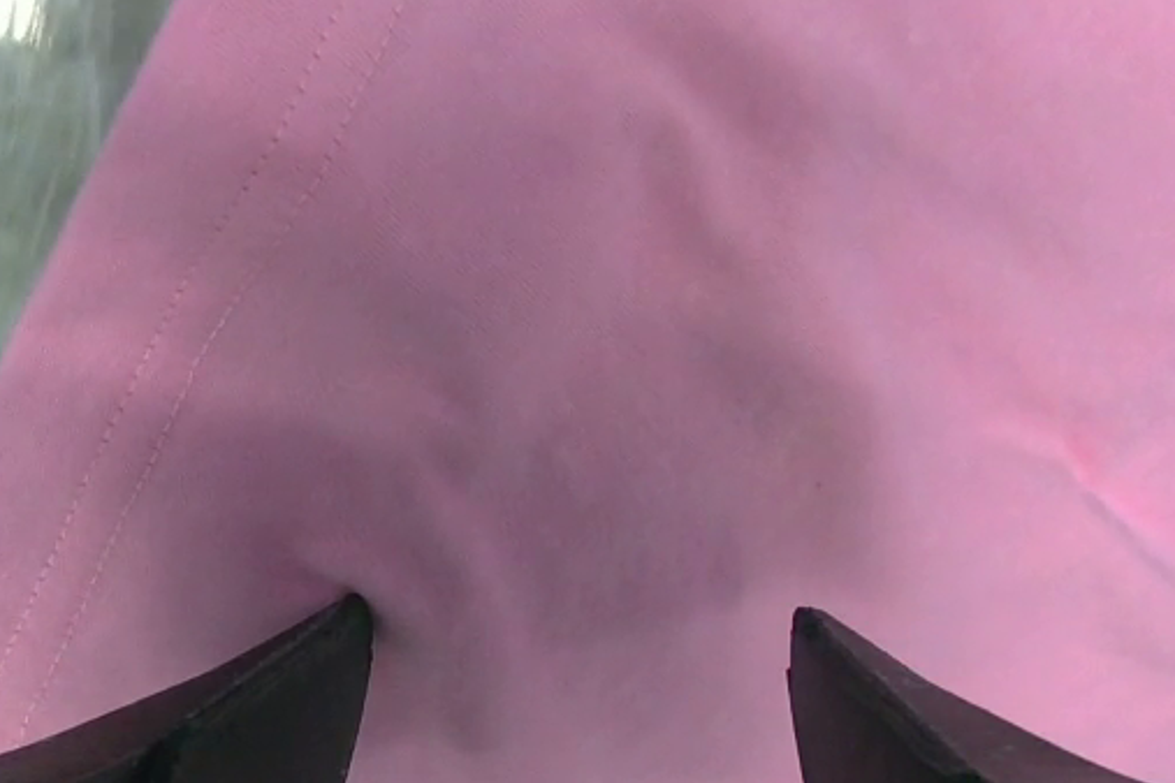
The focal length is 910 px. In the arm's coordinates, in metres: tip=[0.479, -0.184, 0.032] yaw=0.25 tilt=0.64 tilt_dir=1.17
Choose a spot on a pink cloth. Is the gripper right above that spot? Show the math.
Pink cloth: pixel (580, 306)
Spot straight below the gripper: (541, 582)
Error right in the image ≈ 0.007 m
Error up in the image ≈ 0.049 m
Image right, in the arm's axes = (cos(yaw), sin(yaw)) = (cos(0.25), sin(0.25)) = (0.969, 0.247)
Image up, in the arm's axes = (-sin(yaw), cos(yaw)) = (-0.247, 0.969)
Move = error right × image right + error up × image up = 0.007 × (0.969, 0.247) + 0.049 × (-0.247, 0.969) = (-0.005, 0.049) m
Goal = tip + move = (0.479, -0.184) + (-0.005, 0.049) = (0.474, -0.135) m
Distance to move = √((-0.005)² + 0.049²) = 0.049 m
Lined up (within 0.02 m)? 0.049 ≥ 0.02, so no
